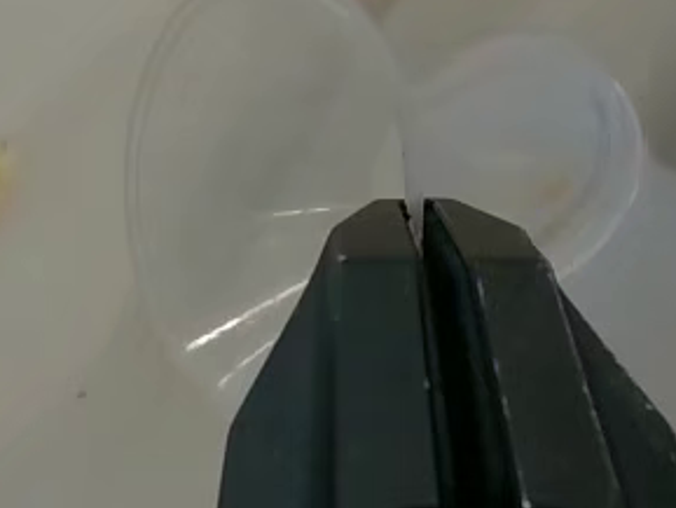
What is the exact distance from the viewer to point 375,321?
0.07 meters

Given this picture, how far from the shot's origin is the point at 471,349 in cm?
6.9

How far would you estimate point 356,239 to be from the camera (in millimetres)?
82

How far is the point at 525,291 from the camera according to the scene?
0.07 meters
